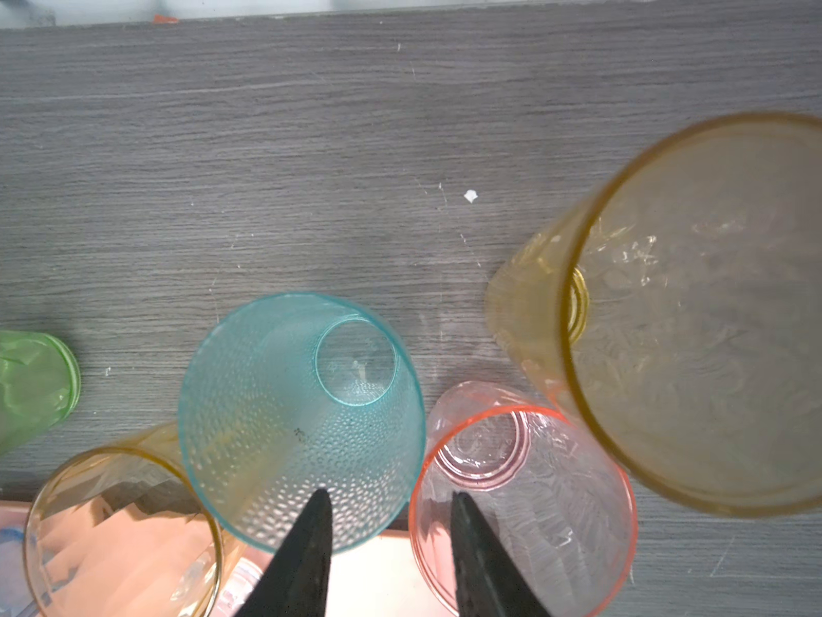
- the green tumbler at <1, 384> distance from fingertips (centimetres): 22.5
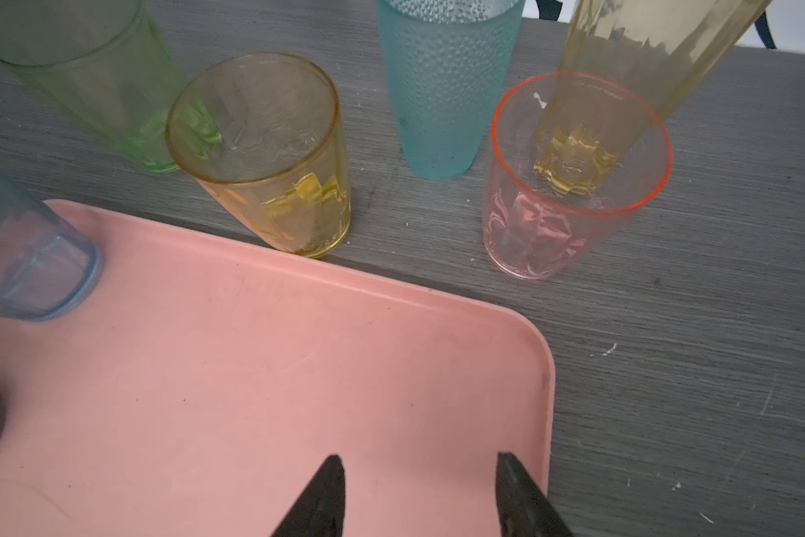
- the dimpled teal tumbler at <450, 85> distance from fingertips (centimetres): 17.3
